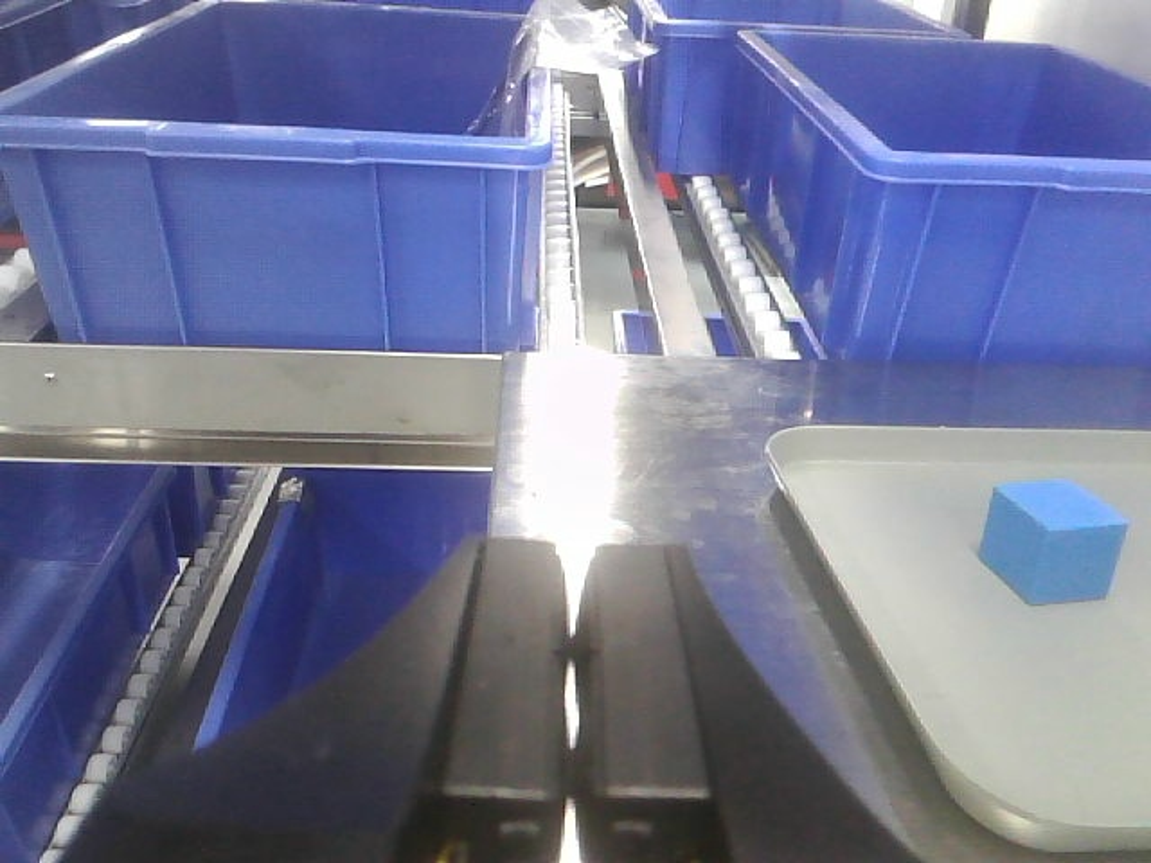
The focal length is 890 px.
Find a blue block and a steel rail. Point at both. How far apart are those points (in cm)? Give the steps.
Blue block: at (1056, 542), depth ≈ 34.2 cm
Steel rail: at (236, 401), depth ≈ 62.1 cm
Gap across the image ≈ 41.4 cm
Depth gap = 62.1 - 34.2 = 27.9 cm
Total distance = √(gap across the image² + depth gap²) = √(41.4² + 27.9²) = 49.9 cm
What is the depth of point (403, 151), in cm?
51.6
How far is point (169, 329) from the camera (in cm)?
59.4
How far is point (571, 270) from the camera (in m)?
0.776
